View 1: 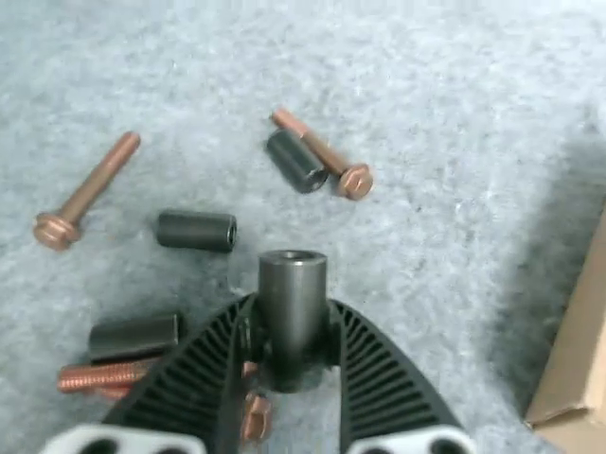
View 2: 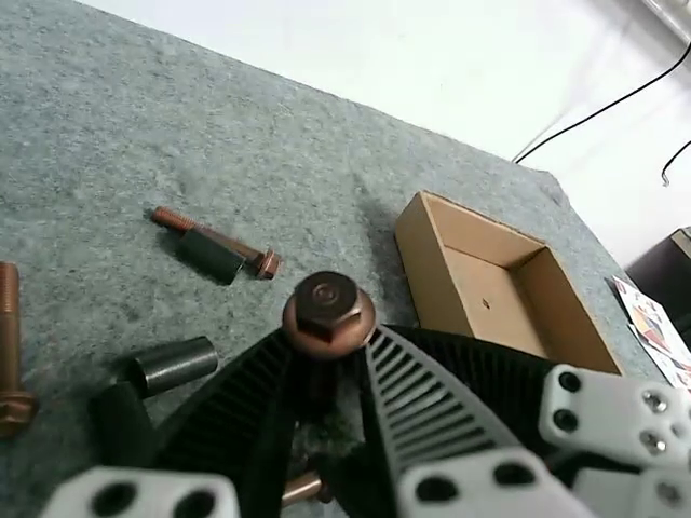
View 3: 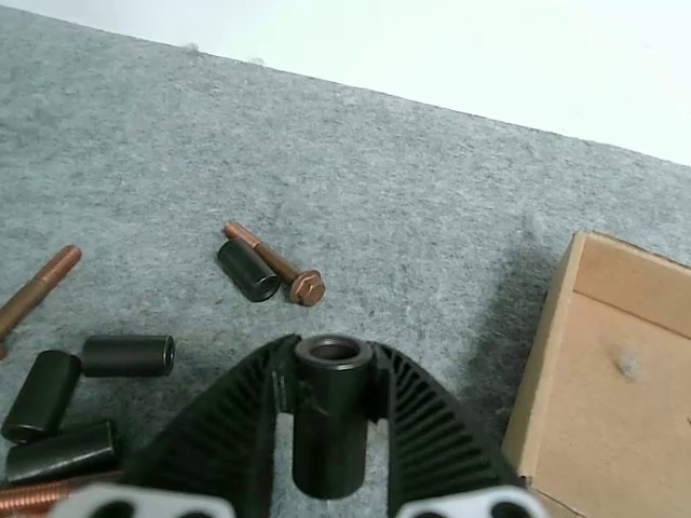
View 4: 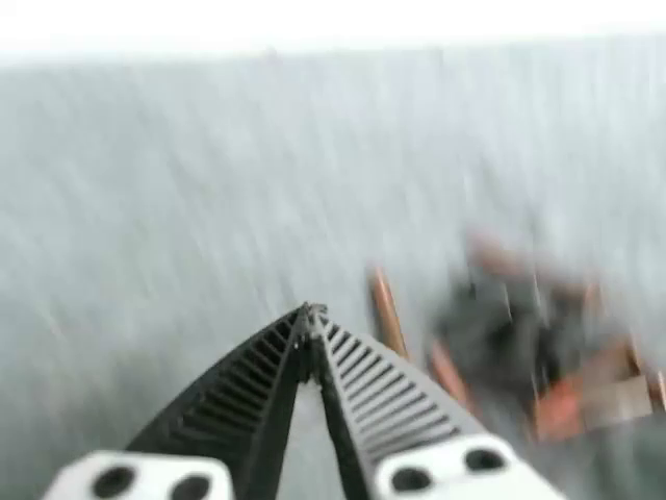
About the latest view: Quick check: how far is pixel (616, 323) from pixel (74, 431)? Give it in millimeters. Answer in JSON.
{"value_mm": 275}
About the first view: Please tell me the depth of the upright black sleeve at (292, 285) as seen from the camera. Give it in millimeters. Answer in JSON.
{"value_mm": 114}
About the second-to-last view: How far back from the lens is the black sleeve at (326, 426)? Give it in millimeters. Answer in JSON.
{"value_mm": 115}
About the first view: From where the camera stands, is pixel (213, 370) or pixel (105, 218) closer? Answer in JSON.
{"value": "pixel (213, 370)"}
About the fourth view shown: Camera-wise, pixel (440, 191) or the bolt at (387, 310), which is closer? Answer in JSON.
{"value": "bolt at (387, 310)"}
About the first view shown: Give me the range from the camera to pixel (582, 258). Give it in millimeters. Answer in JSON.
{"value_mm": 208}
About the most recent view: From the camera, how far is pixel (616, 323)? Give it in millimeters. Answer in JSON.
{"value_mm": 248}
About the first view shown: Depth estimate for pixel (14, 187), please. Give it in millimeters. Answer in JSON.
{"value_mm": 213}
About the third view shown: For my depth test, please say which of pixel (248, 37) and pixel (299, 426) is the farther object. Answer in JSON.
{"value": "pixel (248, 37)"}
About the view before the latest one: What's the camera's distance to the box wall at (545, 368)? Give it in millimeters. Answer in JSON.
{"value_mm": 191}
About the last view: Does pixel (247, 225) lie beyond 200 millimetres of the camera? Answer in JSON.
{"value": true}
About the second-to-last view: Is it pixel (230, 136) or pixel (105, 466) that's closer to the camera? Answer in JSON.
{"value": "pixel (105, 466)"}
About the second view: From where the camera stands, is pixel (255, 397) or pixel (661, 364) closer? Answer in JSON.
{"value": "pixel (255, 397)"}
